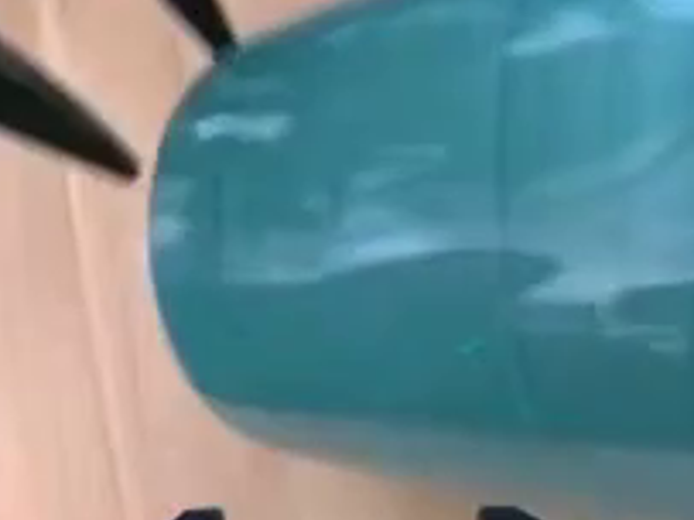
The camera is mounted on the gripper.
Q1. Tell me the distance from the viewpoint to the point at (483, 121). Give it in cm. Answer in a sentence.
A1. Along the camera's viewing axis, the point at (483, 121) is 13.4 centimeters out.

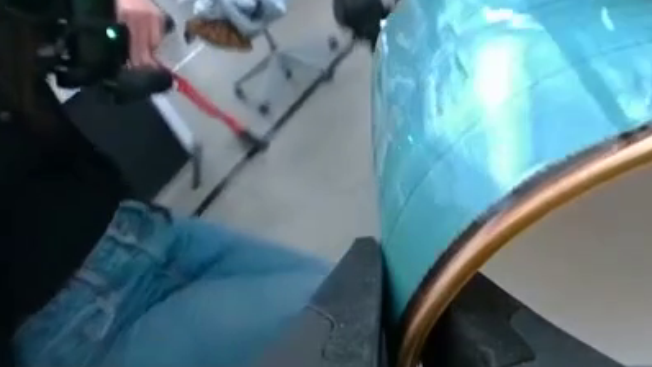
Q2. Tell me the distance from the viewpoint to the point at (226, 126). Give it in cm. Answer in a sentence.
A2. Along the camera's viewing axis, the point at (226, 126) is 295.1 centimeters out.

